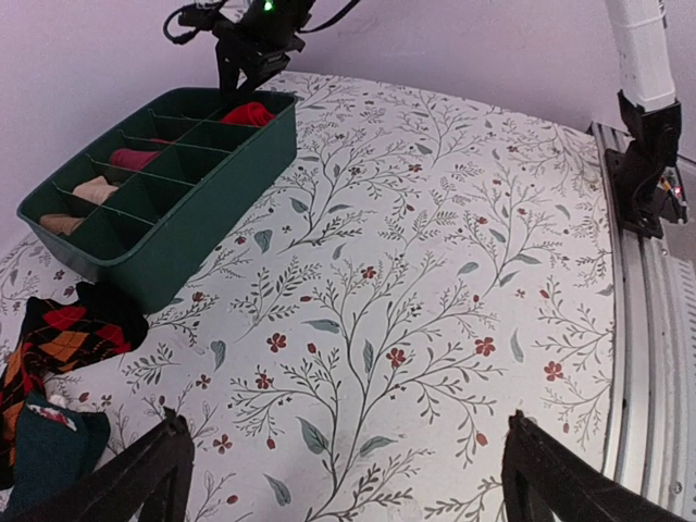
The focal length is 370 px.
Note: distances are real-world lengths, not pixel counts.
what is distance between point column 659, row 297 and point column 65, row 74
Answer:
~32 inches.
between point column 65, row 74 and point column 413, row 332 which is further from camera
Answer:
Point column 65, row 74.
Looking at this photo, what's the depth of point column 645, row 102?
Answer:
~12 inches.
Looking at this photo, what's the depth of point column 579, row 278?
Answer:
~13 inches.
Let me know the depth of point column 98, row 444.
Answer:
~8 inches.
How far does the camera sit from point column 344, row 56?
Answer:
~28 inches.
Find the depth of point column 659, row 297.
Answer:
~11 inches.
